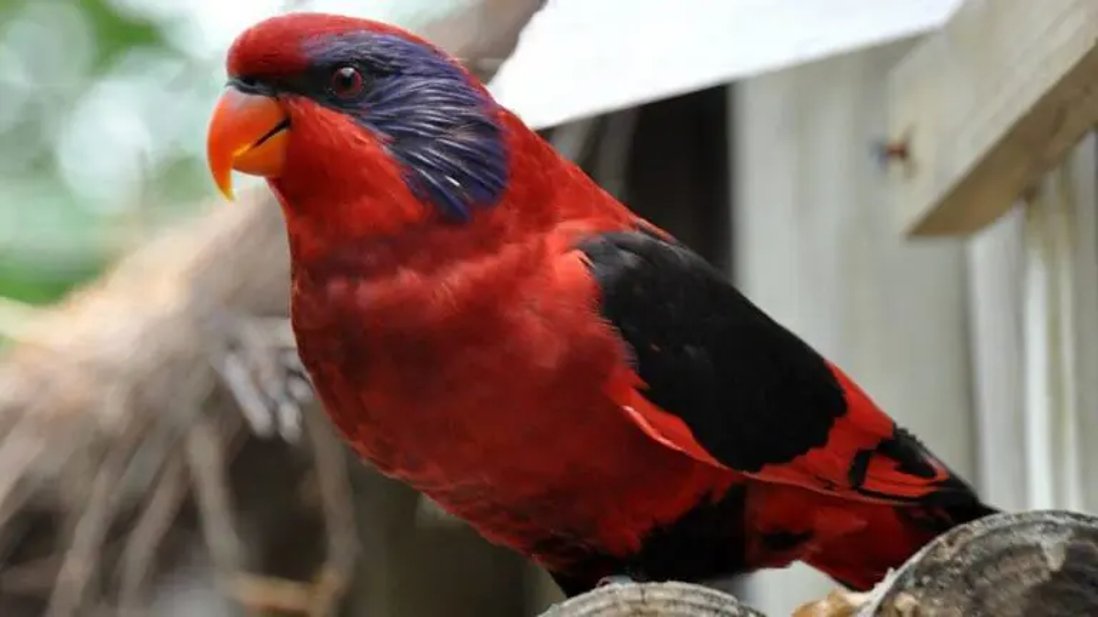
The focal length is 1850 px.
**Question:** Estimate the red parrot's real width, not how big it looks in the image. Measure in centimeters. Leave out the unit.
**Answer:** 9.3

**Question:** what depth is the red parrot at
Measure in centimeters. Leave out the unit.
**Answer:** 48.3

